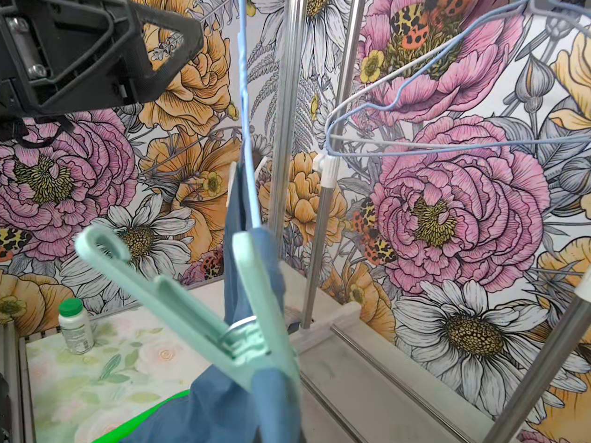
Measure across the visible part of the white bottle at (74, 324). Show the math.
Actual span ≈ 11.0 cm
Edge pixels: (69, 299), (81, 353)
Span in the image = √((81 - 69)² + (353 - 299)²) = 55 px
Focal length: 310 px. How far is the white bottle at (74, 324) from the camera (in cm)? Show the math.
Depth = focal length · actual span / span in the image = 310 · 11.0 / 55 = 62.0 cm
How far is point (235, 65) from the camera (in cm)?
74.4
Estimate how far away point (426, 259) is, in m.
0.675
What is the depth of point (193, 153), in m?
0.782
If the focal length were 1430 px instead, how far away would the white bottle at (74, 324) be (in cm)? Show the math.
Depth = focal length · actual span / span in the image = 1430 · 11.0 / 55 = 286.0 cm
